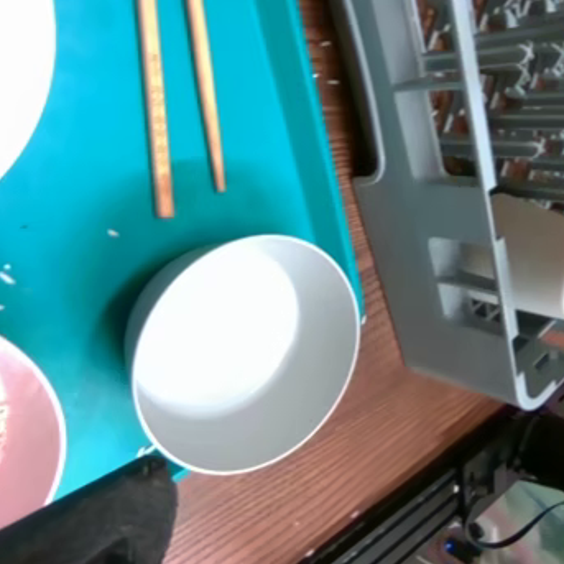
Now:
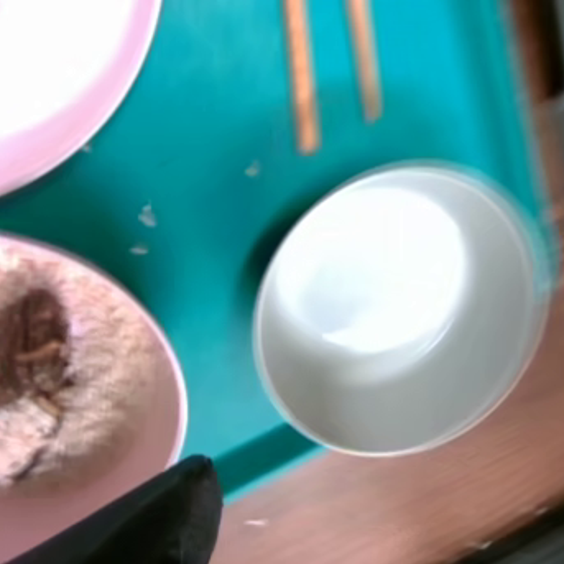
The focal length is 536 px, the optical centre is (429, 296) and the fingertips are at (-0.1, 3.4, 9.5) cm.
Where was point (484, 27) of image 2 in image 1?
[313, 123]
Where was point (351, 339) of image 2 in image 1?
[204, 379]
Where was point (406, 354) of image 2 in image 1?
[252, 387]
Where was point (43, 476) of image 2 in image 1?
out of view
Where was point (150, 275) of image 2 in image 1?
[12, 327]
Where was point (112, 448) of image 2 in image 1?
out of view
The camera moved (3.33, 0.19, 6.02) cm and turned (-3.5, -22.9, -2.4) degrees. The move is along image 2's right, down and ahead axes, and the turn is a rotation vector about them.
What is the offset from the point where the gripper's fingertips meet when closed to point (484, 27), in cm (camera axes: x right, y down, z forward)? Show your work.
Match in image 1: (313, 123)
Lens distortion: small
Corrected for the turn = (313, 123) rotated by (3.5, 22.9, 2.4) degrees = (538, 86)
Disparity in y = 86 − 27 = 59 px
Pixels from centre = 86 − 296 = -210 px
Depth = (focal length × move down − pixels from centre × move ahead) / disparity = (536 × 0.19 − (-210) × 6.02) / 59 = (101.84 − (-1264.2)) / 59 = 1366.04 / 59 = 23.2 cm
Right of the camera = (x − centre x) × depth / focal length = (484 − 429) × 23.2 / 536 = 2.4 cm
Down from the camera = (y − centre y) × depth / focal length = (27 − 296) × 23.2 / 536 = -11.6 cm
Offset = (right, down, depth) − fingertips = (2.4, -11.6, 23.2) − (-0.1, 3.4, 9.5) = (2.5, -15.0, 13.7) cm
Would the fingertips close on that exact spot? no
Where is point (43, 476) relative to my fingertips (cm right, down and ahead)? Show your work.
Match in image 1: out of view, so can't triangulate
Depth ≈ 19.8 cm
Right of the camera = (x − centre x) × depth / focal length = (43 − 429) × 19.8 / 536 = -14.3 cm
Down from the camera = (y − centre y) × depth / focal length = (476 − 296) × 19.8 / 536 = 6.6 cm
Offset = (right, down, depth) − fingertips = (-14.3, 6.6, 19.8) − (-0.1, 3.4, 9.5) = (-14.2, 3.2, 10.3) cm
Would the fingertips close on that exact spot? no
